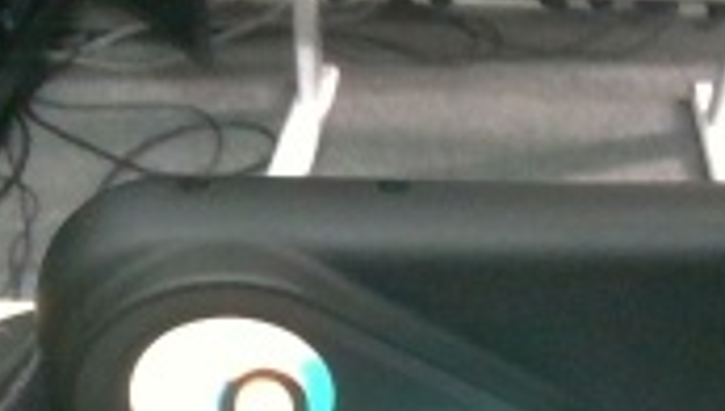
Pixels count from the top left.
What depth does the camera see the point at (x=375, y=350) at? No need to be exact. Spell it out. Eight centimetres
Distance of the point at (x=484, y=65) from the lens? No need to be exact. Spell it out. One hundred ninety-one centimetres
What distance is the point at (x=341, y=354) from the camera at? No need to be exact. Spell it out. Eight centimetres
